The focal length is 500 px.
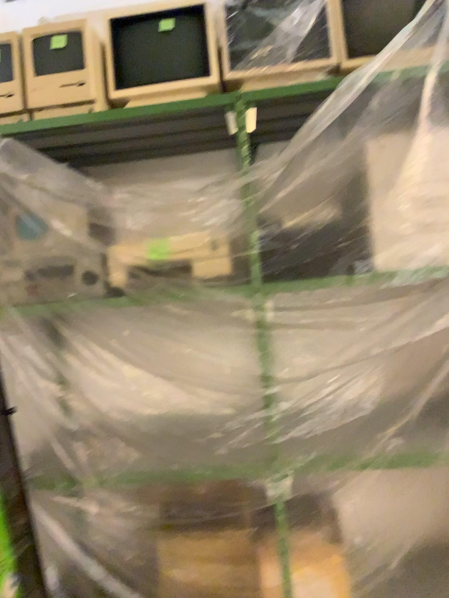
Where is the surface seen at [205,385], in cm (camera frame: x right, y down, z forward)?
(-6, 33, 176)

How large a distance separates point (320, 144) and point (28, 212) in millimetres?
1054

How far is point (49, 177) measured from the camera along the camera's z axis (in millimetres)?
1739

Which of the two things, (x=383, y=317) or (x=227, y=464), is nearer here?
(x=383, y=317)

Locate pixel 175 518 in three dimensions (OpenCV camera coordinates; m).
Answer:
(-0.17, 0.81, 1.79)

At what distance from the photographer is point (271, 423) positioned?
1747 mm

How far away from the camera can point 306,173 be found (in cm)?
163

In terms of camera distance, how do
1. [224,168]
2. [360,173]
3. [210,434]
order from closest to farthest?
[360,173], [210,434], [224,168]

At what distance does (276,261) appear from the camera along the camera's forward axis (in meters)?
1.76

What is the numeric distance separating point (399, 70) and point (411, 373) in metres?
1.02

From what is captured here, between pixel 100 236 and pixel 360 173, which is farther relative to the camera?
pixel 100 236

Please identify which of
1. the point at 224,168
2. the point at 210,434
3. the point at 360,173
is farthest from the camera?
the point at 224,168

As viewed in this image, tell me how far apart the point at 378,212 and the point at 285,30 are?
2.40 ft

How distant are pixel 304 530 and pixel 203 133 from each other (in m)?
1.69

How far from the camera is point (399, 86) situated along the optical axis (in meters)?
1.62

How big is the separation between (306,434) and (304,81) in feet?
4.09

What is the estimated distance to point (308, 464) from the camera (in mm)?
1740

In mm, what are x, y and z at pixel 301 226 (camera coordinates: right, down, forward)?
(288, -243, 1839)

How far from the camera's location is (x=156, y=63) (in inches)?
73.3

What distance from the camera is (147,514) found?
1806 millimetres

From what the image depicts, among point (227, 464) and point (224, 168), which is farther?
point (224, 168)

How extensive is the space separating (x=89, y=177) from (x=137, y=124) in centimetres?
32

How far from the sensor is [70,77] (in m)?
1.77
